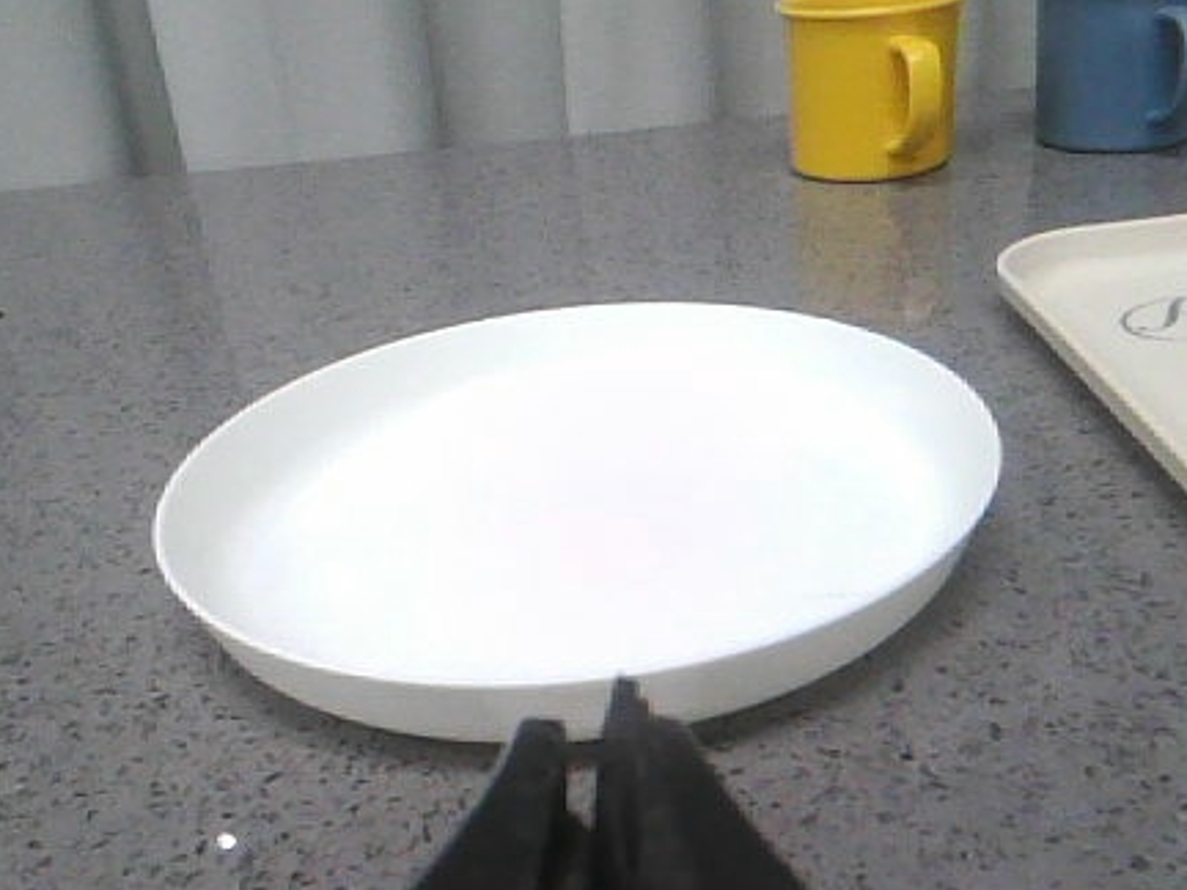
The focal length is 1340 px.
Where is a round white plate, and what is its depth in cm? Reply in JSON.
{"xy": [578, 504], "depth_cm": 32.2}
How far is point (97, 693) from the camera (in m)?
0.272
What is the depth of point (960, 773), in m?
0.224
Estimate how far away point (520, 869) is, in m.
0.091
